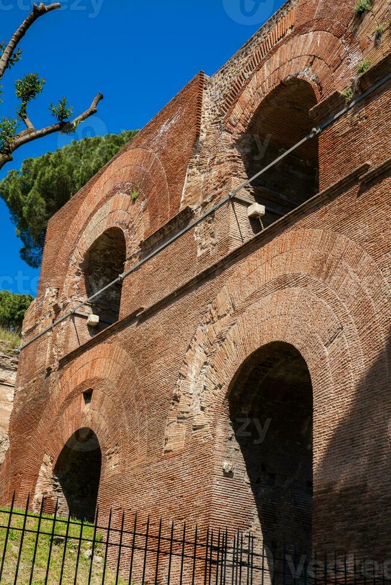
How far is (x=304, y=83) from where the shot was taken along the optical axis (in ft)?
30.3

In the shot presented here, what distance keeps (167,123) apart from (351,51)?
13.0ft

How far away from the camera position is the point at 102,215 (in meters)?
13.0

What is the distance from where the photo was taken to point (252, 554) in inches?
246

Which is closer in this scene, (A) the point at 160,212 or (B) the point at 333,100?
(B) the point at 333,100

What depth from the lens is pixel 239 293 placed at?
855 centimetres

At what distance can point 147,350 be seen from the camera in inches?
391

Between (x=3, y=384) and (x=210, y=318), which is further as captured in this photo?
(x=3, y=384)

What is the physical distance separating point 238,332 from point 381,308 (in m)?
2.07

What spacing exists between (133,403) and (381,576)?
15.3ft

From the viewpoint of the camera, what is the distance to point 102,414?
10.4m

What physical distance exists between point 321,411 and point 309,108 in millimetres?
4425

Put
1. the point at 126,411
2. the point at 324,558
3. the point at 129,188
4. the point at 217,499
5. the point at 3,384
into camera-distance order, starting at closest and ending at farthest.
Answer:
1. the point at 324,558
2. the point at 217,499
3. the point at 126,411
4. the point at 129,188
5. the point at 3,384

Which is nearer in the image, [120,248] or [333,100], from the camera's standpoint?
[333,100]

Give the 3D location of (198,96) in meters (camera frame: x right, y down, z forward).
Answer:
(0.05, -2.77, 11.11)

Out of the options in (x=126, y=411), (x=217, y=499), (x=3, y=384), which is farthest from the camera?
(x=3, y=384)

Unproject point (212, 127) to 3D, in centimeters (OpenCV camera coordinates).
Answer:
(23, -225, 1076)

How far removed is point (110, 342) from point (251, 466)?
3.50m

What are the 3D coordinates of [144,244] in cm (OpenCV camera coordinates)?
(-72, -68, 1116)

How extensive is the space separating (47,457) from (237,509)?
4456mm

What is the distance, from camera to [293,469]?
8.38m

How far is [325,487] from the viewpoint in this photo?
6.51 m

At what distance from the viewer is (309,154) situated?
9.97m
